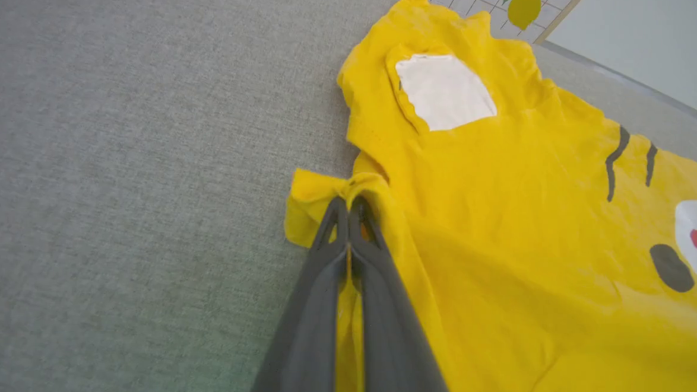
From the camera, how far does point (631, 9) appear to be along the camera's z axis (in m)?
0.78

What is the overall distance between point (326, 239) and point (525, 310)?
4.17 inches

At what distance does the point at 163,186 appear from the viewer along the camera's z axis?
12.2 centimetres

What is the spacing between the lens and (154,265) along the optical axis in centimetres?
10.9

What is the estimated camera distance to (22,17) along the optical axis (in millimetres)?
144

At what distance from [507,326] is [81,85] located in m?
0.23

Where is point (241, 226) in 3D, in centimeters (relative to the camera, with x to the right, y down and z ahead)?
(-4.6, 1.3, 12.3)

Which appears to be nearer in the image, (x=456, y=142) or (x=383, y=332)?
(x=383, y=332)

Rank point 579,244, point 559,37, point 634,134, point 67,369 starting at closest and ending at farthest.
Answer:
point 67,369 → point 579,244 → point 634,134 → point 559,37

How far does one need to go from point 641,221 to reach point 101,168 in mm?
305

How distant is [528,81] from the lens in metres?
0.21

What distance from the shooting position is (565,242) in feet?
0.53

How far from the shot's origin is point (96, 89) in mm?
134

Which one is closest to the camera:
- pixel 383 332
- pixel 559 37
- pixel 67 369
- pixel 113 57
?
pixel 383 332

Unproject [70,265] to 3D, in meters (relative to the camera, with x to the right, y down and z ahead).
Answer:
(-0.105, 0.027, 0.102)

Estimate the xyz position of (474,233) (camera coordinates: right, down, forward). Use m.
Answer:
(0.062, 0.019, 0.147)

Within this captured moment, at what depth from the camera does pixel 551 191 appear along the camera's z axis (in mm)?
175

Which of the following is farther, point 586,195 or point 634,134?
point 634,134

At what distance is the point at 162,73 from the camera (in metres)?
0.15

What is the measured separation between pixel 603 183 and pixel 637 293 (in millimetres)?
74

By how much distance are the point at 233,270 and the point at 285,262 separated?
0.02 meters

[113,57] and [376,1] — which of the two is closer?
[113,57]

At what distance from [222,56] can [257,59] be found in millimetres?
20
